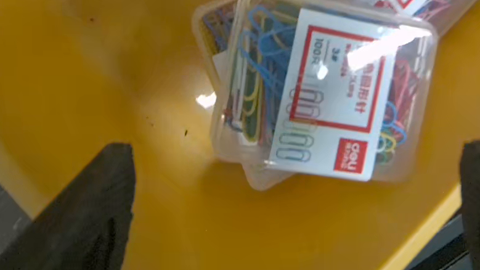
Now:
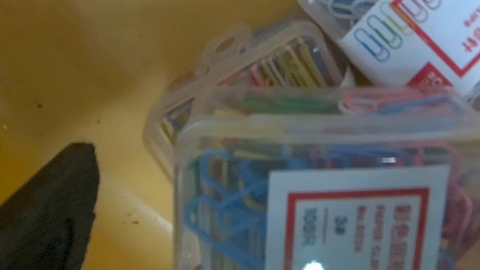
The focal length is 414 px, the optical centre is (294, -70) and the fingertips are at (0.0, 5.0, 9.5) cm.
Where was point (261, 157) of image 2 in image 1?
[286, 16]
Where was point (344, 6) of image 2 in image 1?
out of view
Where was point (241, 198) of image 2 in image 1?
[272, 35]
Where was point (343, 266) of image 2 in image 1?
[334, 80]
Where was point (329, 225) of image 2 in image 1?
[329, 52]
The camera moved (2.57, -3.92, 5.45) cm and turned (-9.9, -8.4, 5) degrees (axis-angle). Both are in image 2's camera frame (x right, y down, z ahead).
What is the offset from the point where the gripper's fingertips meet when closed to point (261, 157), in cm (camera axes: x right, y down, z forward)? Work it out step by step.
In image 1: (286, 16)
Lens distortion: small
Corrected for the turn = (286, 16) rotated by (9.9, 8.4, -5) degrees = (351, -59)
Disparity in y = -59 - 157 = -216 px
Pixels from centre = -59 - (-70) = 11 px
Depth = (focal length × move down - pixels from centre × move ahead) / disparity = (414 × (-3.92) - 11 × 5.45) / (-216) = (-1622.88 - 59.95) / (-216) = -1682.83 / (-216) = 7.8 cm
Right of the camera ≈ -0.6 cm
Down from the camera ≈ 4.0 cm
From the fingertips = (right, down, depth) - fingertips = (-0.6, 4.0, 7.8) - (0.0, 5.0, 9.5) = (-0.6, -1.0, -1.7) cm
Would the fingertips close on that exact spot? maybe
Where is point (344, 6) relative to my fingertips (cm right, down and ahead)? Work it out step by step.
In image 1: out of view, so can't triangulate
Depth by eye ≈ 10.1 cm
Right of the camera ≈ 1.2 cm
Down from the camera ≈ 1.7 cm
From the fingertips = (right, down, depth) - fingertips = (1.2, 1.7, 10.1) - (0.0, 5.0, 9.5) = (1.2, -3.3, 0.6) cm
Would the fingertips close on that exact spot? no
